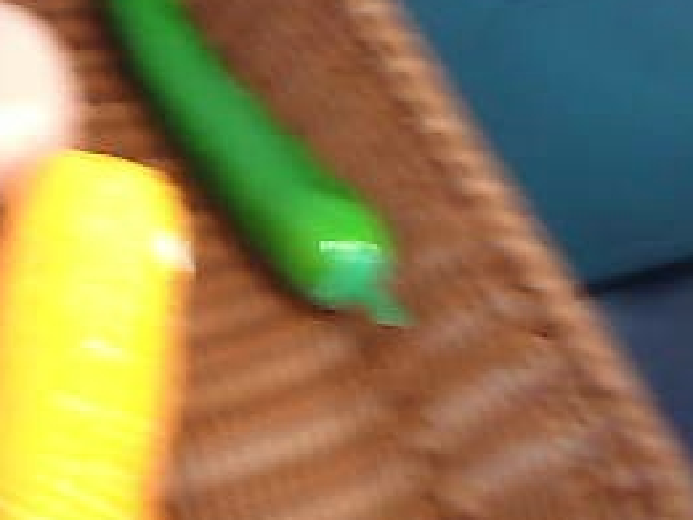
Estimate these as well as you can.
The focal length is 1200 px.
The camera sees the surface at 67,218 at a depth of twenty-nine centimetres.
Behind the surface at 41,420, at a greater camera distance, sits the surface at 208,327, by eight centimetres.
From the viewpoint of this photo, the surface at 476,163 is thirty-four centimetres away.
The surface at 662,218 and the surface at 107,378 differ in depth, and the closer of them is the surface at 107,378.
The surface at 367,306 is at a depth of thirty-four centimetres.
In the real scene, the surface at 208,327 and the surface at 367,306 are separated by five centimetres, point to point.
